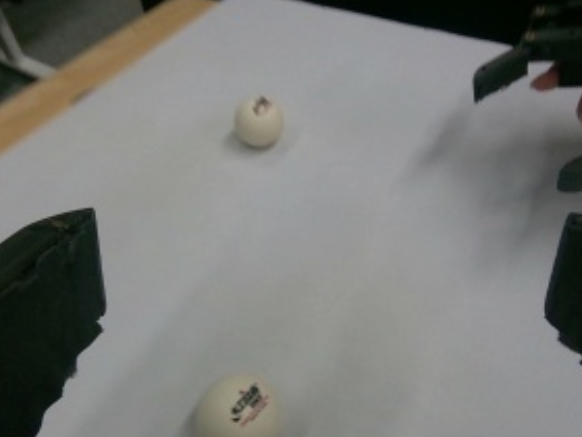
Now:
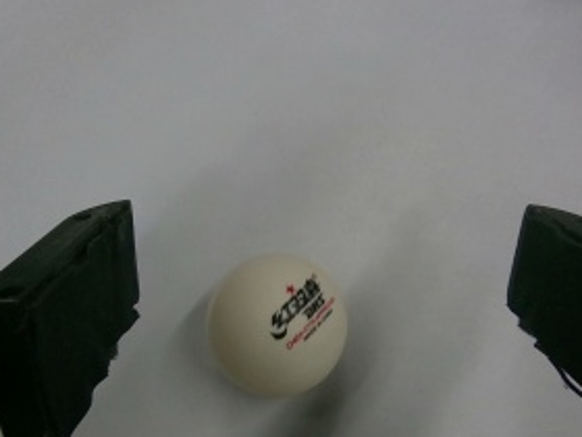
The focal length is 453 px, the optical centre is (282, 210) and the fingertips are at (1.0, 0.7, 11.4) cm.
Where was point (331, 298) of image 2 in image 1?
[266, 395]
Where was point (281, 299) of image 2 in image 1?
[236, 398]
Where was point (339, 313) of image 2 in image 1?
[272, 404]
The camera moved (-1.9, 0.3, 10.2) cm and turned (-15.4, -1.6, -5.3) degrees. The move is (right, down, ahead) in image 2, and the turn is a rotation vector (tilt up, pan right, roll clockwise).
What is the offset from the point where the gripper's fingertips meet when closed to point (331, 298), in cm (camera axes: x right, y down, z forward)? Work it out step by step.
Match in image 1: (266, 395)
Lens distortion: small
Without the rotation = (266, 395) rotated by (15.4, 1.6, 5.3) degrees = (269, 263)
Shift in x = 269 − 331 = -62 px
Pixels from centre = 269 − 282 = -13 px
Depth = (focal length × move right − pixels from centre × move ahead) / shift = (453 × (-1.9) − (-13) × 10.2) / (-62) = (-860.7 − (-132.6)) / (-62) = -728.1 / (-62) = 11.7 cm
Right of the camera = (x − centre x) × depth / focal length = (331 − 282) × 11.7 / 453 = 1.3 cm
Down from the camera = (y − centre y) × depth / focal length = (298 − 210) × 11.7 / 453 = 2.3 cm
Offset = (right, down, depth) − fingertips = (1.3, 2.3, 11.7) − (1.0, 0.7, 11.4) = (0.3, 1.6, 0.3) cm
Between the fingers? maybe
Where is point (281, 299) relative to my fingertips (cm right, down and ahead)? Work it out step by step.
Match in image 1: (236, 398)
Lens distortion: small
Without the rotation = (236, 398) rotated by (15.4, 1.6, 5.3) degrees = (241, 263)
Shift in x = 241 − 281 = -40 px
Pixels from centre = 241 − 282 = -41 px
Depth = (focal length × move right − pixels from centre × move ahead) / shift = (453 × (-1.9) − (-41) × 10.2) / (-40) = (-860.7 − (-418.2)) / (-40) = -442.5 / (-40) = 11.1 cm
Right of the camera = (x − centre x) × depth / focal length = (281 − 282) × 11.1 / 453 = 0.0 cm
Down from the camera = (y − centre y) × depth / focal length = (299 − 210) × 11.1 / 453 = 2.2 cm
Offset = (right, down, depth) − fingertips = (0.0, 2.2, 11.1) − (1.0, 0.7, 11.4) = (-1.0, 1.5, -0.3) cm
Between the fingers? maybe
